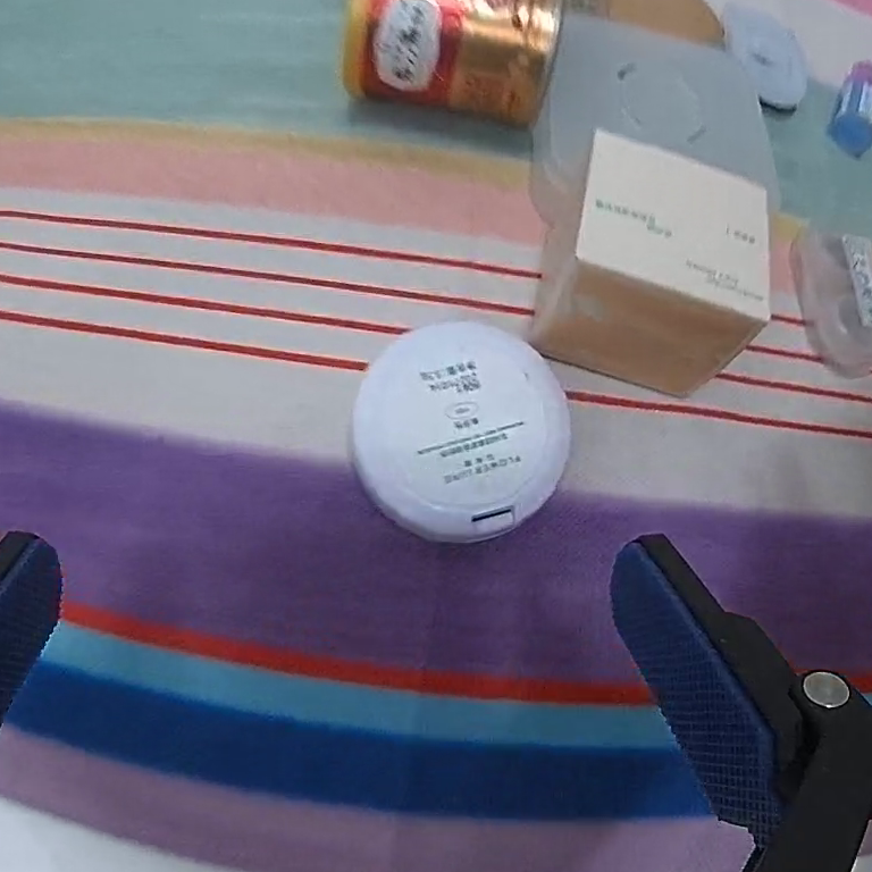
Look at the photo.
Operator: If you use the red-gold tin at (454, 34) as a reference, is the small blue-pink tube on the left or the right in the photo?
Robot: Right.
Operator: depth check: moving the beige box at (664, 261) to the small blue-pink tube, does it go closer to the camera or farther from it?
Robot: Farther.
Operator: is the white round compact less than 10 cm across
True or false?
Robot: True.
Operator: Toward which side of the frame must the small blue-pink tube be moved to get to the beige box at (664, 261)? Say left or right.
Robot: Left.
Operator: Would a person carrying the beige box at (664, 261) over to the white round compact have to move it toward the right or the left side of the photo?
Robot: Left.
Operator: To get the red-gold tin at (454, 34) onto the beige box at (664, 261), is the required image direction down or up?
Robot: Down.
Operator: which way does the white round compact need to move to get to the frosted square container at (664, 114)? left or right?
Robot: Right.
